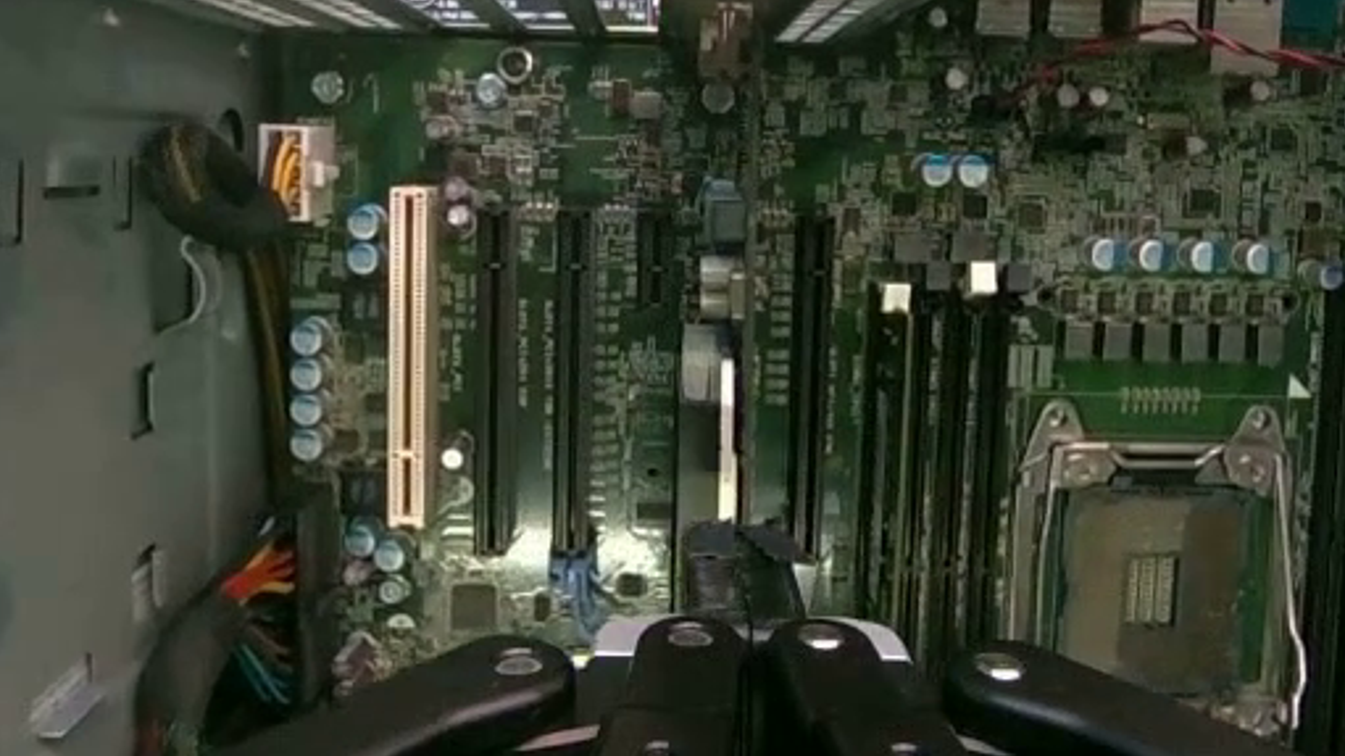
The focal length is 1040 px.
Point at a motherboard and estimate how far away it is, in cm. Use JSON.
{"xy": [956, 304], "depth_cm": 26.8}
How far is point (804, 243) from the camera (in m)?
0.27
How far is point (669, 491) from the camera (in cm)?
27.5
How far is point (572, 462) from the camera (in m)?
0.27
